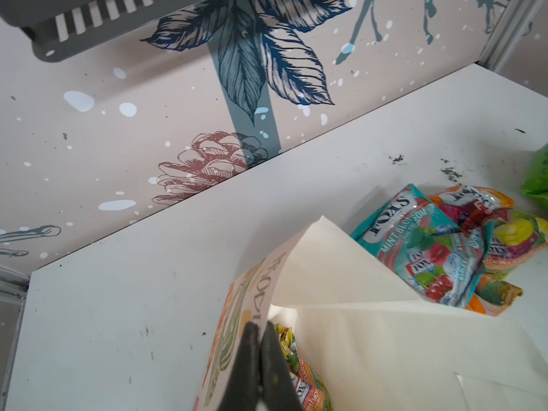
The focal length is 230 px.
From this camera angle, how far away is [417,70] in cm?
55.9

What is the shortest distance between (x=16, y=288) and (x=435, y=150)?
889 mm

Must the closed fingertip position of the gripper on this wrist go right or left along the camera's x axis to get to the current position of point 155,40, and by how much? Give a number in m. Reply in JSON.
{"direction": "left", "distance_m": 0.158}

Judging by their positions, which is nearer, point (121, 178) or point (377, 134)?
point (121, 178)

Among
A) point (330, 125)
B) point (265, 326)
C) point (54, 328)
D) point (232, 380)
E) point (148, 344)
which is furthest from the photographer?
point (330, 125)

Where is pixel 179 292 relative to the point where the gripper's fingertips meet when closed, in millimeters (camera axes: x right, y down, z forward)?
(-157, 92, 300)

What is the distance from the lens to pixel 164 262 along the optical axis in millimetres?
428

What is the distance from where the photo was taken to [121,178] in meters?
0.420

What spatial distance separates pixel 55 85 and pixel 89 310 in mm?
348

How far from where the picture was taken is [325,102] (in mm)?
510

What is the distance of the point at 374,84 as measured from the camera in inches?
20.97

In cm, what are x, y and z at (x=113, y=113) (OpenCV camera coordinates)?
(-25.2, -13.5, 34.3)

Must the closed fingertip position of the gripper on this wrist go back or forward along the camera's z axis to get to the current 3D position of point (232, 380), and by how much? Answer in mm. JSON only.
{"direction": "back", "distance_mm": 29}

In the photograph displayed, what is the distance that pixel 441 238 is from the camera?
32.9cm

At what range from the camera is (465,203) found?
0.343 metres

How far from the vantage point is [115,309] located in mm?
393

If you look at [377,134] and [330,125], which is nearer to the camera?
[377,134]

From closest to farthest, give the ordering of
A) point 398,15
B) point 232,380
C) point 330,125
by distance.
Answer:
1. point 232,380
2. point 398,15
3. point 330,125

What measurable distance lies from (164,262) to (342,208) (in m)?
0.347

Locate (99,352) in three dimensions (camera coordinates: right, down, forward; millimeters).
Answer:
(-284, 223, 360)

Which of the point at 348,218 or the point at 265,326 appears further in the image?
the point at 348,218

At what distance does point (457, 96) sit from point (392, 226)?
0.399m

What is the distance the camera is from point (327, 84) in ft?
1.575

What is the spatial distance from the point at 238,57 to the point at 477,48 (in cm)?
60.4

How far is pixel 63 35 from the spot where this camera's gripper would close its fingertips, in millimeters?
243

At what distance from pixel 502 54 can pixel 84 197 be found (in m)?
0.979

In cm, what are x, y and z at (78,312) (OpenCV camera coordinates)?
(-35.5, 18.0, 39.8)
